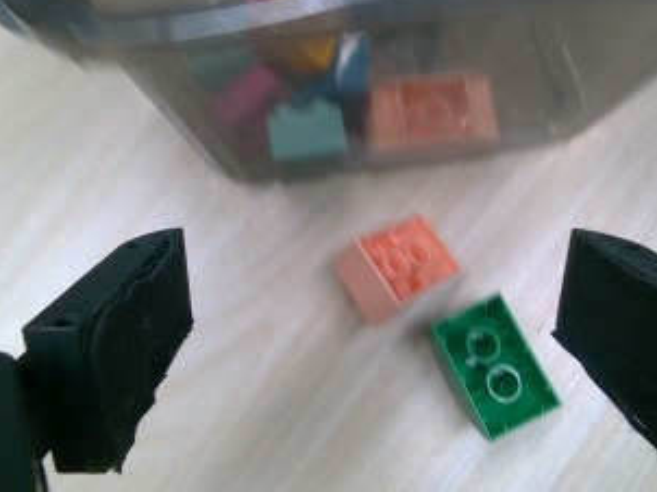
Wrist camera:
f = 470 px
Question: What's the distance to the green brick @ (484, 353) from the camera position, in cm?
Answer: 19.1 cm.

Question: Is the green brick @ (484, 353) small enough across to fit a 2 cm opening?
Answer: Nope.

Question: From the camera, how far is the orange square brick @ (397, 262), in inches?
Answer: 7.8 in.

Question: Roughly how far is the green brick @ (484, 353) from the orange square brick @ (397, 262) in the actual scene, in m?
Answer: 0.051 m.

